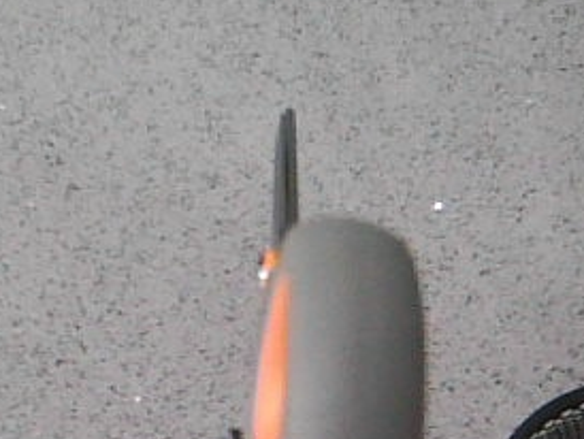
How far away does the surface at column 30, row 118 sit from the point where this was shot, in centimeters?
55.6 cm.
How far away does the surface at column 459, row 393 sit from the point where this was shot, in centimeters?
42.0 cm.
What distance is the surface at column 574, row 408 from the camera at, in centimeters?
30.8 cm.
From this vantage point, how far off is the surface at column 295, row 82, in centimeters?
51.5 cm.
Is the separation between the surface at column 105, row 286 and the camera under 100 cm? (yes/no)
Yes.
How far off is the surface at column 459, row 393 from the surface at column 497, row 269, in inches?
2.2 in.
